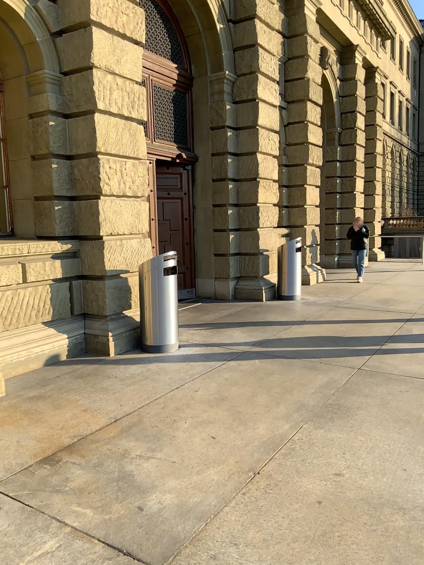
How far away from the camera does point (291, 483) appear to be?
2941 millimetres

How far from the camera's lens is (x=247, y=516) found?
8.65 feet

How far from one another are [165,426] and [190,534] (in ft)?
4.41

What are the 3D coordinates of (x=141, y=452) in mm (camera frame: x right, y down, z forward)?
(-501, 1266, 3367)

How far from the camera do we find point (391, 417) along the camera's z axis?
3.85 meters

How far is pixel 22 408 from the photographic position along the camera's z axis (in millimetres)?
4168

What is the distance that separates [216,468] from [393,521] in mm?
1118

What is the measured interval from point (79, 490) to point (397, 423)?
2443mm

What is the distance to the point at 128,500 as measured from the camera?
279 cm

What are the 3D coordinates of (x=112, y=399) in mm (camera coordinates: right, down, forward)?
(-925, 1159, 4406)

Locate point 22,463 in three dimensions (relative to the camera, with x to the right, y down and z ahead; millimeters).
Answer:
(-1292, 1281, 3205)

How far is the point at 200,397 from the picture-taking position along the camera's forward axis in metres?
4.41

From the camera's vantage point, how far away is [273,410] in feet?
13.4

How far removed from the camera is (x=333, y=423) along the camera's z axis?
377 centimetres

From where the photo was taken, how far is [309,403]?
13.7 feet
